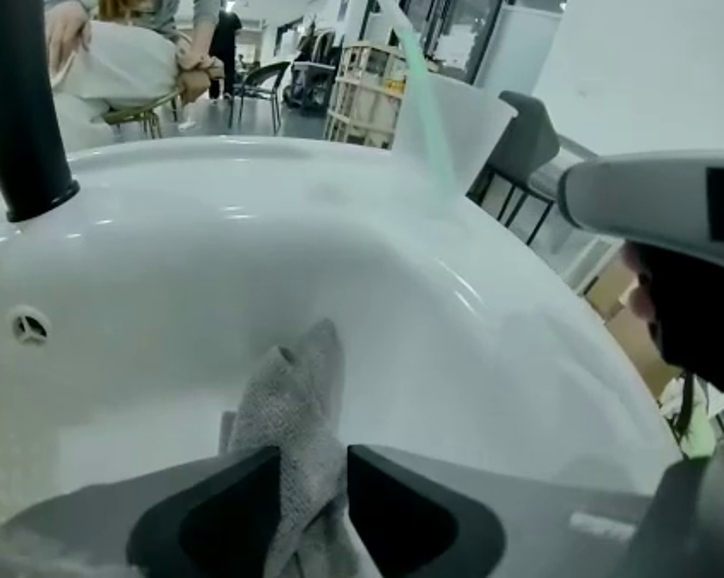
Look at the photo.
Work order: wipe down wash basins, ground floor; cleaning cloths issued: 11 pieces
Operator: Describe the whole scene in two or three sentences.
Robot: A gripper with dark jaw tips holds a grey cloth inside a glossy white basin with a black post at its left edge. A translucent container with a pale green stick in it stands near the far rim. Behind the basin is a bright room with chairs, a seated person and other people or furniture further back.
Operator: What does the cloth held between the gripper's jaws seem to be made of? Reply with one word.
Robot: Fabric
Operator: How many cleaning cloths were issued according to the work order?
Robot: 11 pieces
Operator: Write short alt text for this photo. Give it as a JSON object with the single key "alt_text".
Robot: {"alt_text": "A gripper holding a grey cloth inside a white basin, with chairs and a seated person in the background"}
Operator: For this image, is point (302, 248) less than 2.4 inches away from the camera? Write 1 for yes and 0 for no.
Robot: 0
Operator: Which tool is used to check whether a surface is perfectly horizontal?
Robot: A spirit level
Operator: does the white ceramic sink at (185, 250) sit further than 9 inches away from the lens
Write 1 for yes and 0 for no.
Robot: 0
